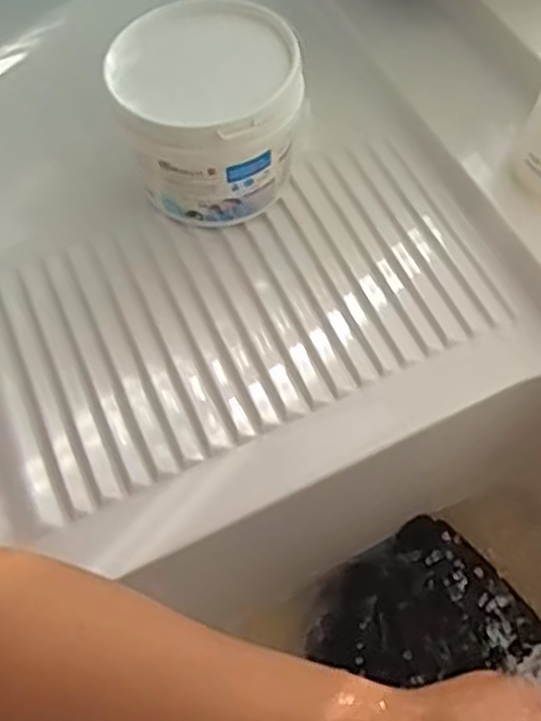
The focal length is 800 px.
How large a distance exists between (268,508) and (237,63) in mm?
282

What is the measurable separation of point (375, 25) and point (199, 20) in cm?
18.3

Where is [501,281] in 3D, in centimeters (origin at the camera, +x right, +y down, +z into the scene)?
(17.8, -6.1, 60.2)

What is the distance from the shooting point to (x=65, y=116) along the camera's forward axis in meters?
0.619

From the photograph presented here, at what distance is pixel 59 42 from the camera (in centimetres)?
65.7

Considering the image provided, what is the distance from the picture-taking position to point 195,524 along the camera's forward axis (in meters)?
0.464

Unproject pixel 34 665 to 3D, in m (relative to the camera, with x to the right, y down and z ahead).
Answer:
(-0.089, 0.115, 0.328)

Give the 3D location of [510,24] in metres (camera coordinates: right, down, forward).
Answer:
(0.202, -0.283, 0.638)

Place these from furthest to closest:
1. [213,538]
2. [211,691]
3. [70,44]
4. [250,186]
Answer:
[70,44]
[250,186]
[213,538]
[211,691]

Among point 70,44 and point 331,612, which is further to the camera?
point 70,44

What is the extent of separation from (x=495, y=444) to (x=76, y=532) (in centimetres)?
28.1

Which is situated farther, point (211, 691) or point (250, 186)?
point (250, 186)

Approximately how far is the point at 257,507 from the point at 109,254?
0.652 ft

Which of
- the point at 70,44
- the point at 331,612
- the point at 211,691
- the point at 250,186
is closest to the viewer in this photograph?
the point at 211,691

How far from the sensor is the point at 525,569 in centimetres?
57.5

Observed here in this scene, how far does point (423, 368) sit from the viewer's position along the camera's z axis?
50.5 cm

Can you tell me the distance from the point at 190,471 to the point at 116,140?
26.4cm

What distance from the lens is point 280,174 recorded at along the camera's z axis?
53.3cm

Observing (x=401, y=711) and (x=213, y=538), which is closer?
(x=401, y=711)

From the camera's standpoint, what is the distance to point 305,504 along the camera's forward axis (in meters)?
0.485

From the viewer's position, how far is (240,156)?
485 mm

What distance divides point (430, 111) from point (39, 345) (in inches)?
16.05

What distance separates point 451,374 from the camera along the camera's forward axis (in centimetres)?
50.4
